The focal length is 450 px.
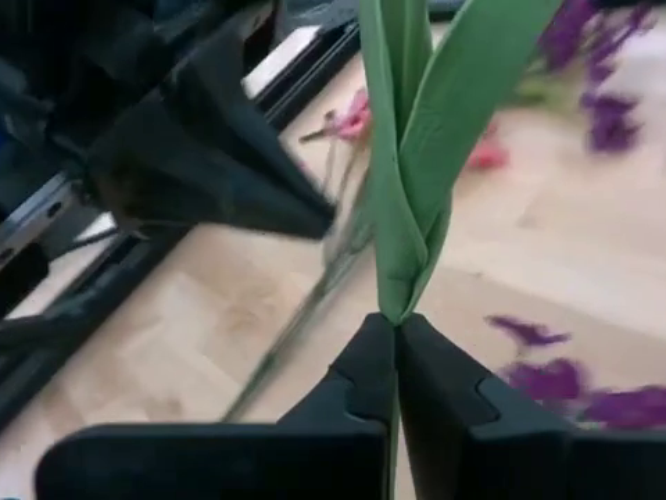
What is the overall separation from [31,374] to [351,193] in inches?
12.89

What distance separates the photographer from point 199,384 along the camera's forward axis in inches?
13.17

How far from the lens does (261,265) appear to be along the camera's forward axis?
1.275ft

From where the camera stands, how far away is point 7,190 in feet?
0.459

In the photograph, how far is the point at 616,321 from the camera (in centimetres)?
23.0

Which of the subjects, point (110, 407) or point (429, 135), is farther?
point (110, 407)

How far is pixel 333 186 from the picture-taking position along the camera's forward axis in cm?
40.9

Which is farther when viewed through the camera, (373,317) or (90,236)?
(90,236)

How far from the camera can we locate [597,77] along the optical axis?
32.0 cm

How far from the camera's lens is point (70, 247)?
55.0 centimetres

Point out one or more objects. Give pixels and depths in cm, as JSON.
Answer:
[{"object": "stem", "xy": [289, 331], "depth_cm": 32.8}]

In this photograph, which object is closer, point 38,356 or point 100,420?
point 100,420

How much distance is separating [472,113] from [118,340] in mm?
399

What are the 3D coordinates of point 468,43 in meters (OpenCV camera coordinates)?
(0.030, -0.046, 0.099)

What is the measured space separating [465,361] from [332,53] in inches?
21.55

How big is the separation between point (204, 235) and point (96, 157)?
321 mm

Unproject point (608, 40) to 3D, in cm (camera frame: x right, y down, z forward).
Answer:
(20.6, -15.6, 32.2)

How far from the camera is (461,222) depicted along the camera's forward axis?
1.050ft
